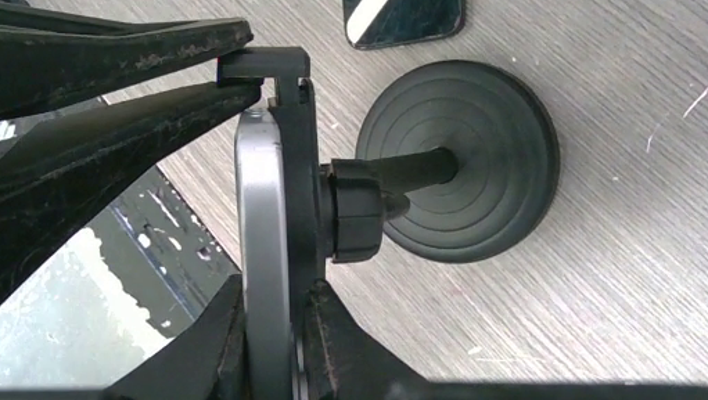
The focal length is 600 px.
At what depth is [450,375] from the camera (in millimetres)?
366

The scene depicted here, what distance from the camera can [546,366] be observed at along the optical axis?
0.339 metres

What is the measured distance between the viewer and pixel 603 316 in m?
0.324

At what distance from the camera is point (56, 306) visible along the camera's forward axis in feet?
1.741

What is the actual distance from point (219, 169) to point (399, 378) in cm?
36.3

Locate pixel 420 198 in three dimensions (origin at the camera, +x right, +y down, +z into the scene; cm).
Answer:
(3.7, -0.1, 35.1)

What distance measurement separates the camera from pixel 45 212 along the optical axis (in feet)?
0.350

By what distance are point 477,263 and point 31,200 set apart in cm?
28.0

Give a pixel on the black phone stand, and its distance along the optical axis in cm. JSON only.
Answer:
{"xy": [459, 158], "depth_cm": 33.8}

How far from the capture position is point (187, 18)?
422mm

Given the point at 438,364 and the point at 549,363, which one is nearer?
the point at 549,363

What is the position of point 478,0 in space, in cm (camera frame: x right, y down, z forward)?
(6.6, -10.6, 33.1)

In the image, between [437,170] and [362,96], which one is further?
[362,96]

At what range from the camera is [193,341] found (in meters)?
0.095

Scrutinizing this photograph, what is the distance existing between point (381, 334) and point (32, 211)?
0.301 metres

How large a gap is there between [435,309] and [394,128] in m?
0.111

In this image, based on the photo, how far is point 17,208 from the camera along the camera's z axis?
10.1 centimetres

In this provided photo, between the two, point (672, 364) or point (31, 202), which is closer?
point (31, 202)
